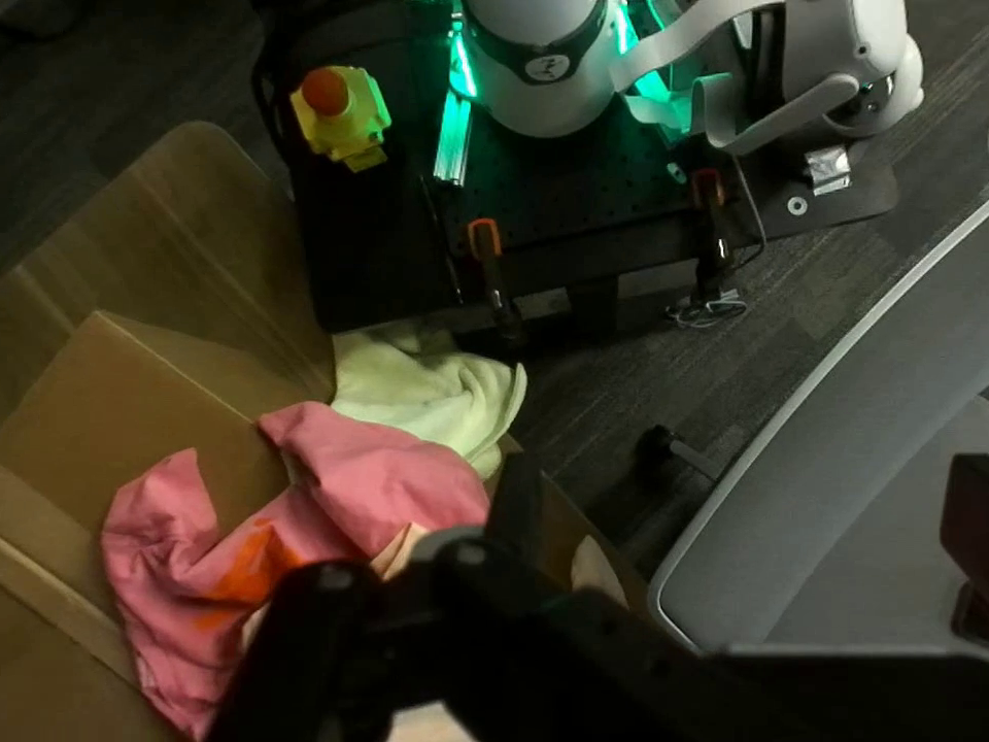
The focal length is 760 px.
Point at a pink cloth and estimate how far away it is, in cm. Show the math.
Pixel: (387, 480)
Endpoints: (128, 637), (399, 431)
Size in the image = sqrt((399 - 128)^2 + (637 - 431)^2) = 340 px
Actual size: about 24.5 cm
Distance = focal length * actual size / size in the image = 760 * 24.5 / 340 = 54.8 cm
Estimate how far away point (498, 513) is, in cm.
13.3
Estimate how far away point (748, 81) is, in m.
0.61
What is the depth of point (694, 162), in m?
0.75
